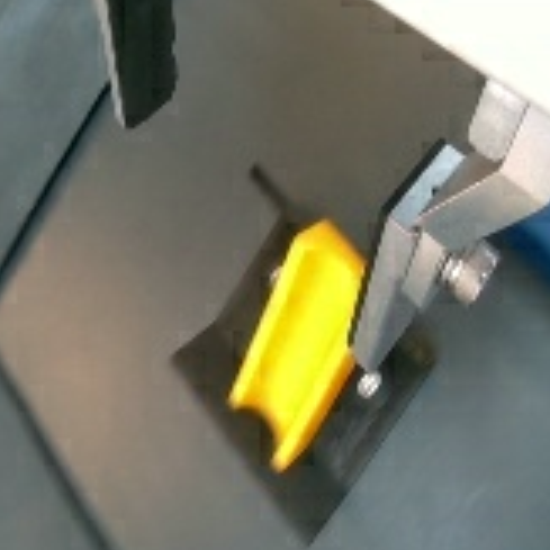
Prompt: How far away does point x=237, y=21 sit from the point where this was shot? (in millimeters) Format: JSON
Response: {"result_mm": 389}

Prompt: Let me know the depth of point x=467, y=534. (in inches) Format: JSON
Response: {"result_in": 12.1}

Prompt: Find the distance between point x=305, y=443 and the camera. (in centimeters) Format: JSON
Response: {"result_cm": 31.6}

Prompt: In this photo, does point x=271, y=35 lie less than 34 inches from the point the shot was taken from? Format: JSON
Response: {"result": true}

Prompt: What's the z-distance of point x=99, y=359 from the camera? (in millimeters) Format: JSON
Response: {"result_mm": 386}

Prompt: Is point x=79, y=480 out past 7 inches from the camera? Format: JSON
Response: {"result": true}

